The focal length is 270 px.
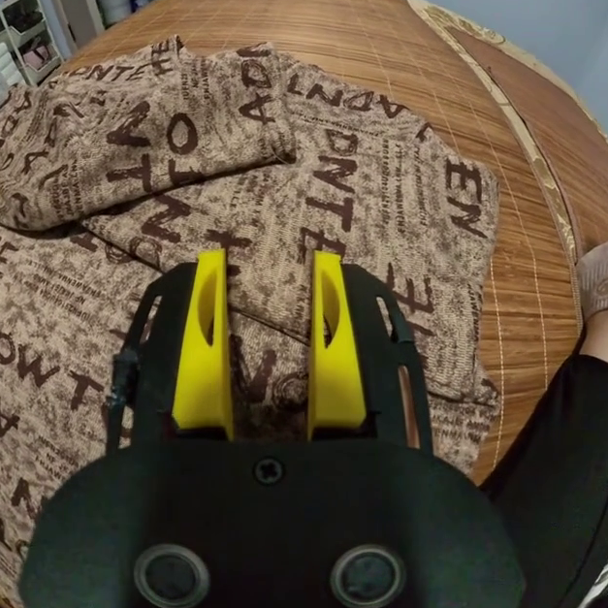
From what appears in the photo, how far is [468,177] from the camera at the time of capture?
202 millimetres

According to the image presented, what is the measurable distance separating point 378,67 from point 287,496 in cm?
46.0

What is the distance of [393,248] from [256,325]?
0.11m

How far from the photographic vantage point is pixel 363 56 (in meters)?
0.30

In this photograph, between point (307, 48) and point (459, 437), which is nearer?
point (459, 437)

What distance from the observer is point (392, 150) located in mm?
209

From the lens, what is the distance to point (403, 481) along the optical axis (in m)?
0.05

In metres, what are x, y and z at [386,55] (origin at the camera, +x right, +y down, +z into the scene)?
(0.146, -0.388, 0.309)

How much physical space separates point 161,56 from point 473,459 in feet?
1.73

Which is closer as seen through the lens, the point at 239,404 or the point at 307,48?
the point at 239,404

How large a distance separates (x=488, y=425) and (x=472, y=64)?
2.144 ft

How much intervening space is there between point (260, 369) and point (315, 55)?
407mm

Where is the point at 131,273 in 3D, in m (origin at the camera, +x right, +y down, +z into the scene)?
(-0.120, -0.018, 0.164)

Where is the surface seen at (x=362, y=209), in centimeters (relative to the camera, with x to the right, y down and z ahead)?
(4.4, -6.9, 19.2)

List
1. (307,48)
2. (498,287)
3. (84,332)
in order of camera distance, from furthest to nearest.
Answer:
(307,48)
(498,287)
(84,332)

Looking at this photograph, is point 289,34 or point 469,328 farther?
point 289,34

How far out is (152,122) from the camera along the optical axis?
0.15 metres

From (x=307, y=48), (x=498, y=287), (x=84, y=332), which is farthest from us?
(x=307, y=48)

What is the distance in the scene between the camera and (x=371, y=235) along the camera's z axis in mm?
187

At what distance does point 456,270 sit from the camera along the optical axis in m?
0.18

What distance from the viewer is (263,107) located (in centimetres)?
18.8

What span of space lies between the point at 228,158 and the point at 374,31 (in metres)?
0.49

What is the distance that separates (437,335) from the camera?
16.4 cm
